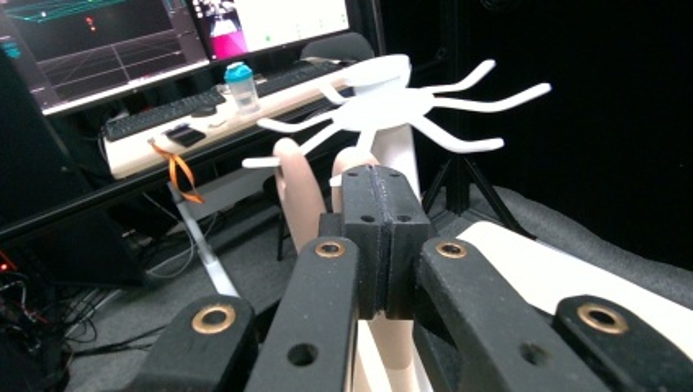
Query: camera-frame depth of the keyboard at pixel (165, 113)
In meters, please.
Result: Roughly 1.334 m.
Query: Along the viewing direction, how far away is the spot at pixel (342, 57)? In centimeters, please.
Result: Roughly 172.7 cm.
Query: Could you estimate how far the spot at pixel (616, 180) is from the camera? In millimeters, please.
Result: About 1178 mm.
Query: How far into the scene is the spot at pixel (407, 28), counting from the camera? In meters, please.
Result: It's about 1.511 m away.
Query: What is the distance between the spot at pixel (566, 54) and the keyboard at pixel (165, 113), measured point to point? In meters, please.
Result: It's about 1.401 m.
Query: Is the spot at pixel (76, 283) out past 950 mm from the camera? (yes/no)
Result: yes
